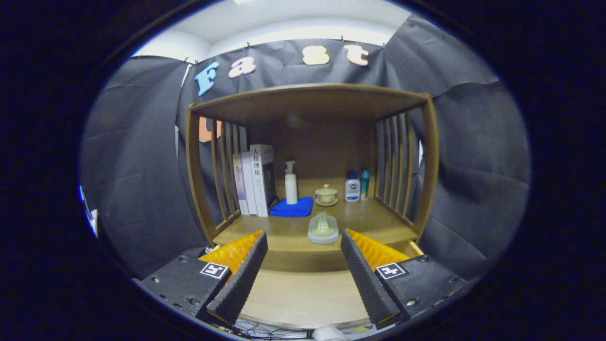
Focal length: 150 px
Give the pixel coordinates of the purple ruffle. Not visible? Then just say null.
null
At which pixel can you see the wooden cabinet, and how far away, in millimeters? Not visible? Then just say null.
(310, 102), 321 mm
What's the camera depth reading for the point at (396, 239) (millimeters)?
Close to 292 mm.
